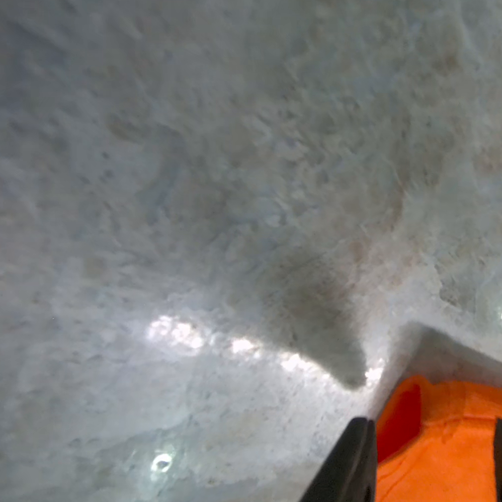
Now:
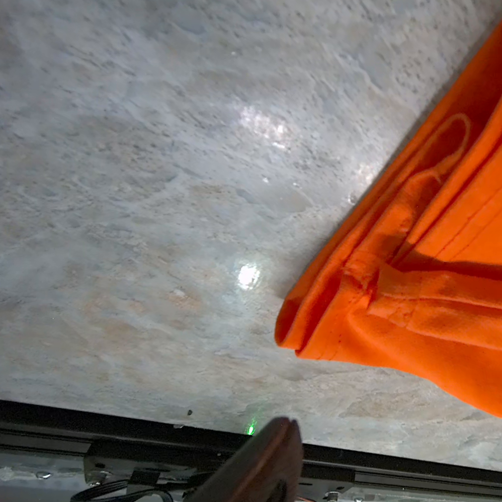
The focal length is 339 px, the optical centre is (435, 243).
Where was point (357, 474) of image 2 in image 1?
out of view
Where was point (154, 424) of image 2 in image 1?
out of view
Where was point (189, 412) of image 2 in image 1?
out of view
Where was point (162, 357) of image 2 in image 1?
out of view
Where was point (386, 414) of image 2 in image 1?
out of view
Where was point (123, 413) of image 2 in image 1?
out of view
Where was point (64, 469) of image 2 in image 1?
out of view
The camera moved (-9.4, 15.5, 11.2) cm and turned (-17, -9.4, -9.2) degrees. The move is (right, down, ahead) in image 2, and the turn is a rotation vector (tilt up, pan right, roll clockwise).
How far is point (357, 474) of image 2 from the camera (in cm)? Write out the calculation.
Match in image 1: out of view, so can't triangulate
Estimated depth ≈ 29.9 cm
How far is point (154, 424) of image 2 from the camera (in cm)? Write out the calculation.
Match in image 1: out of view, so can't triangulate
Estimated depth ≈ 22.6 cm
